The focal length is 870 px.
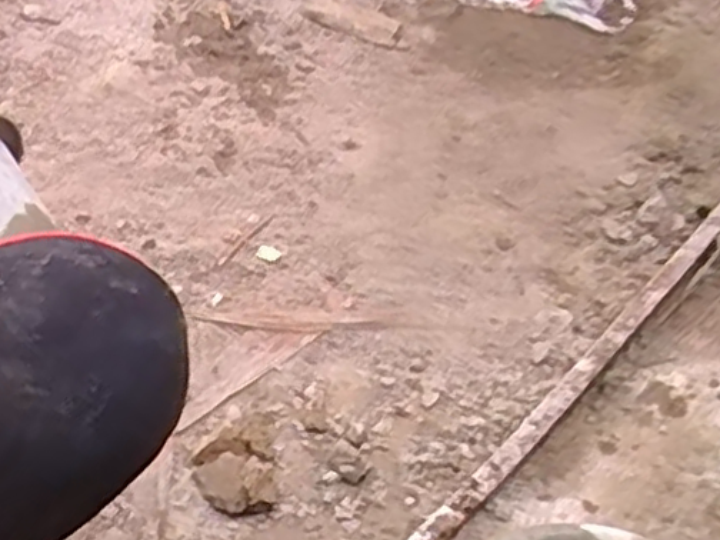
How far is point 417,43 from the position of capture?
1.245m

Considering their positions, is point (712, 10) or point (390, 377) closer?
point (390, 377)

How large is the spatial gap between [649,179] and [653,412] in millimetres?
339

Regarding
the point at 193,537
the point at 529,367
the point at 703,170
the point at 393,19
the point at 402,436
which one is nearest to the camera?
the point at 193,537

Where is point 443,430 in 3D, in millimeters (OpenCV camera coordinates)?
(74, 149, 817)

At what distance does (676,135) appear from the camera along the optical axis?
3.831ft

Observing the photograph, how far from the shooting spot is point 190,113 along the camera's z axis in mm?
1071

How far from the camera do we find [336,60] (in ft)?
3.964

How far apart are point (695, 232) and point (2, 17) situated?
90.5cm

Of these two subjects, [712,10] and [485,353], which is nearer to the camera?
[485,353]

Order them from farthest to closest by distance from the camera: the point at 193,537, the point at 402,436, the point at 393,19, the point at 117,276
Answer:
the point at 393,19, the point at 402,436, the point at 193,537, the point at 117,276

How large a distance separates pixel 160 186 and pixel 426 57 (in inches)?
16.91

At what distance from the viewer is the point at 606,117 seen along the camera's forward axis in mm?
1187

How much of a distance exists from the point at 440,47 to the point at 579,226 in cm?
34.7

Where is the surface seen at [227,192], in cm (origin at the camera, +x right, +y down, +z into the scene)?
(-15.5, -9.0, 100.6)

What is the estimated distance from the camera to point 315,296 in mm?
908

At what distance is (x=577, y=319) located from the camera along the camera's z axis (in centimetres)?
95.0

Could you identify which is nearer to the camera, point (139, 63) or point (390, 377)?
point (390, 377)

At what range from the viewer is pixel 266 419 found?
802mm

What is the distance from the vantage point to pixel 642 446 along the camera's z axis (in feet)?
2.729

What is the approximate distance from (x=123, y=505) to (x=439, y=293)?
15.72 inches

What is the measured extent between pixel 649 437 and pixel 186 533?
43.2cm

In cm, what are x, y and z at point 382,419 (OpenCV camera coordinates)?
(1.9, 14.1, 82.4)
